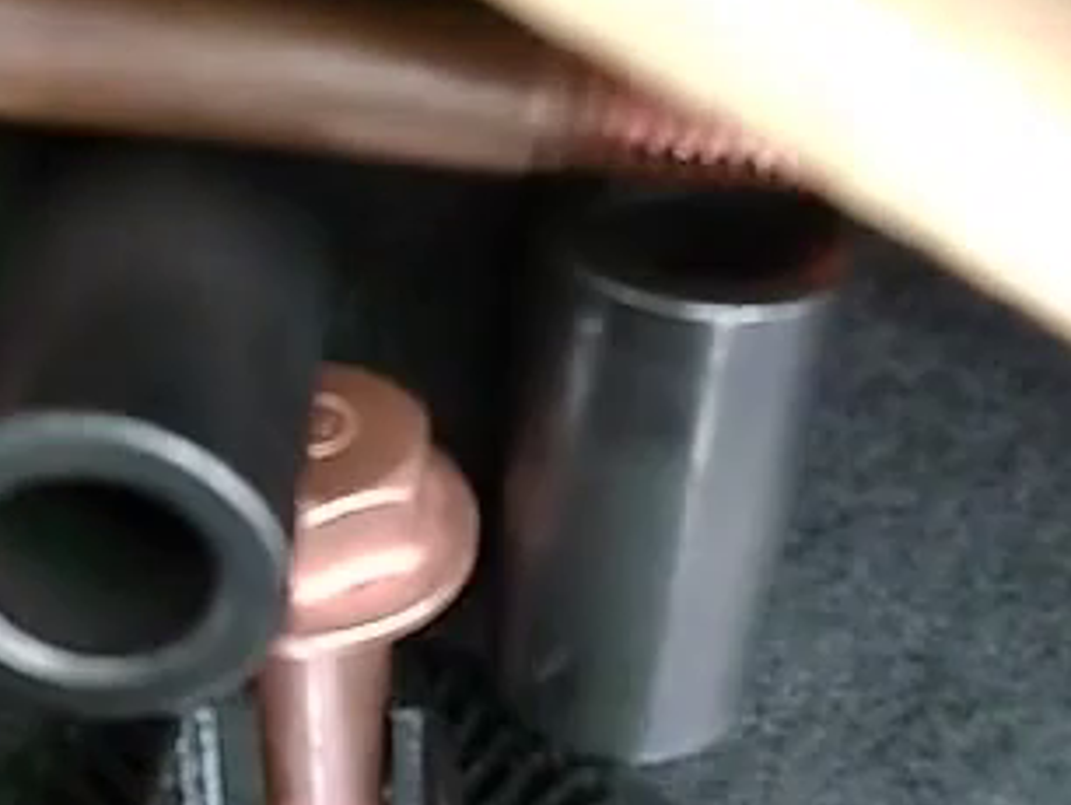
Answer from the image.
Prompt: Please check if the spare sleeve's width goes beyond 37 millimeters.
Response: no

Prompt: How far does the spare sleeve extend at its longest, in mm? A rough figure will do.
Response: about 38 millimeters

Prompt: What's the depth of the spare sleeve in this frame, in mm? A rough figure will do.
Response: about 99 millimeters

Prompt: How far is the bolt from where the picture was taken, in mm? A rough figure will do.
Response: about 100 millimeters

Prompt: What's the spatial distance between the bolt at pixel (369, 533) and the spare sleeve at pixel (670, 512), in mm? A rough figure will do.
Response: about 19 millimeters

